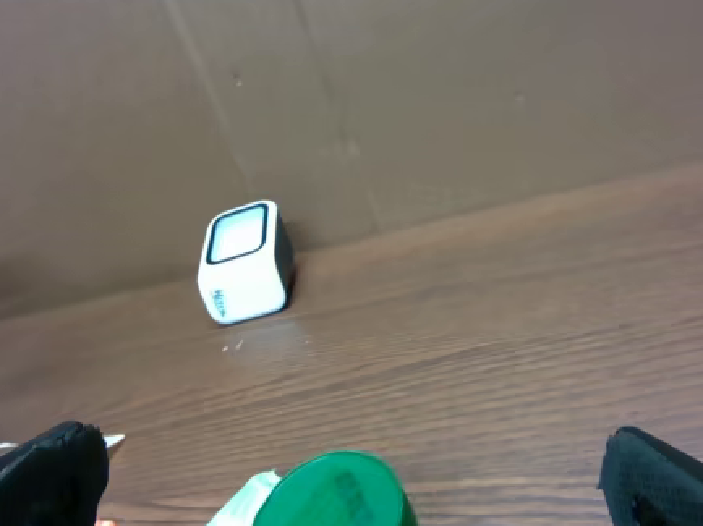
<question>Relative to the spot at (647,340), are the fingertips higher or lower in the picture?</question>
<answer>Lower</answer>
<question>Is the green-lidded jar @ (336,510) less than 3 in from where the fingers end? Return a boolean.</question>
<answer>False</answer>
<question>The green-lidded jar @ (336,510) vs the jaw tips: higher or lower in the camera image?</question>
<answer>Lower</answer>
